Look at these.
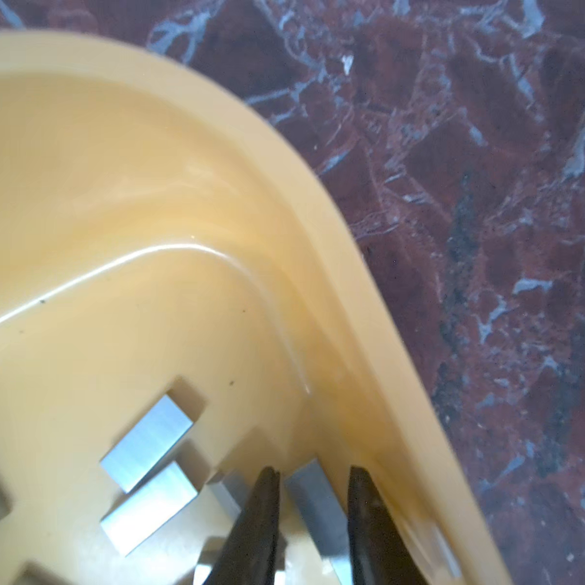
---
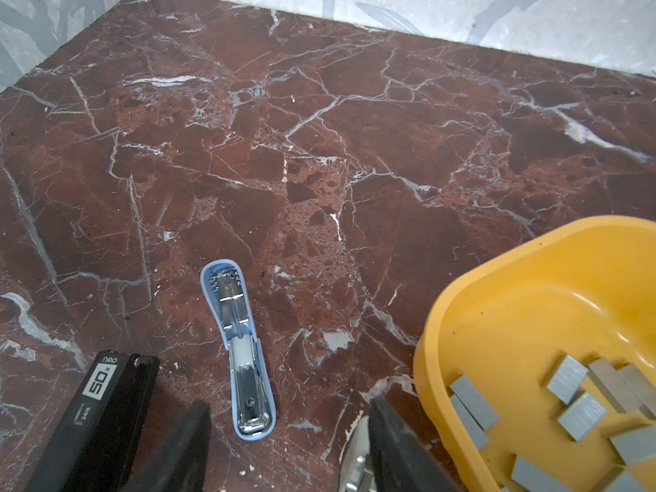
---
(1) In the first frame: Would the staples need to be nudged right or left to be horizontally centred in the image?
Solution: Right
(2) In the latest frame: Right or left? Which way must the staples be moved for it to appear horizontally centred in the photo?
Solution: Left
